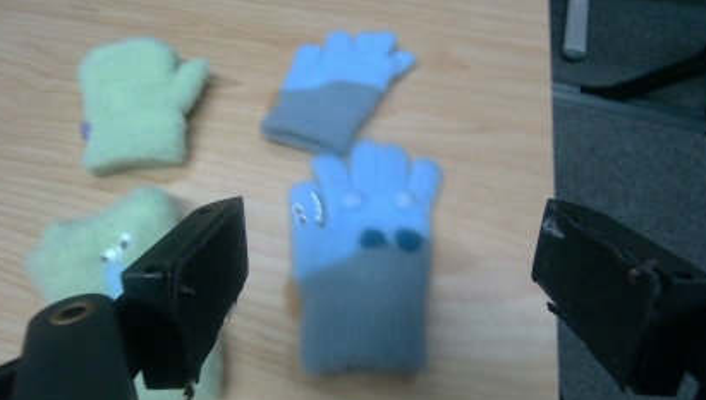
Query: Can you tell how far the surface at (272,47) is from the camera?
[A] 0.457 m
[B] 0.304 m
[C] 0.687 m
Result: B
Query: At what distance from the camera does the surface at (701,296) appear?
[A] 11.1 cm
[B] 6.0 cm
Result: B
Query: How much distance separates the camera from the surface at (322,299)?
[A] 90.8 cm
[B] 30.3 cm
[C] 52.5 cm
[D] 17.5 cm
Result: D
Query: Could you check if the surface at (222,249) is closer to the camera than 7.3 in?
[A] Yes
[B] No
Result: A
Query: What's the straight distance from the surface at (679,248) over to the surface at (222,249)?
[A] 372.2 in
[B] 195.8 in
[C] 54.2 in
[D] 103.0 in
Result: C
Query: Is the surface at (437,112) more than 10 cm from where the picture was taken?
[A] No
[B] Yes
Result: B
